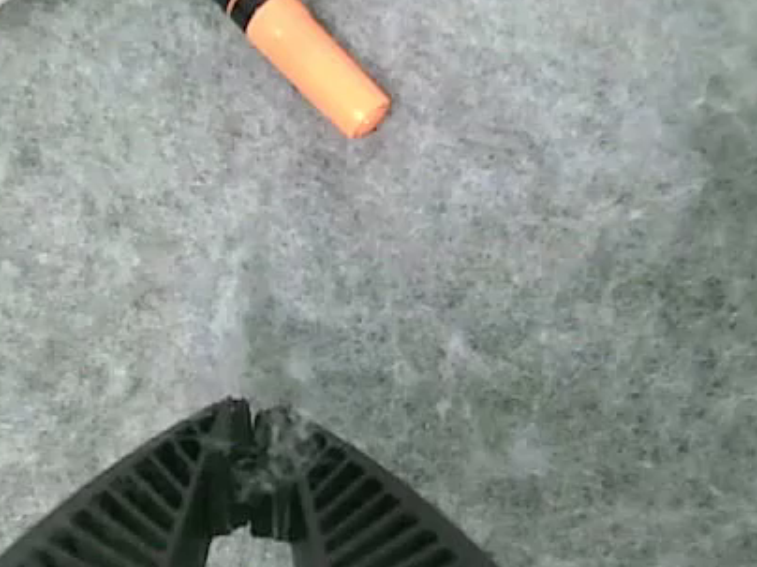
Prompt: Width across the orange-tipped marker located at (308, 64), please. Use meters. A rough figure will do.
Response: about 0.01 m

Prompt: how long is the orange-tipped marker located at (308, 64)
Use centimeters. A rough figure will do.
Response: about 3 cm

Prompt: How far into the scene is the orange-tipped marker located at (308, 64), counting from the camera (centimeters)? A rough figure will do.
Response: about 14 cm

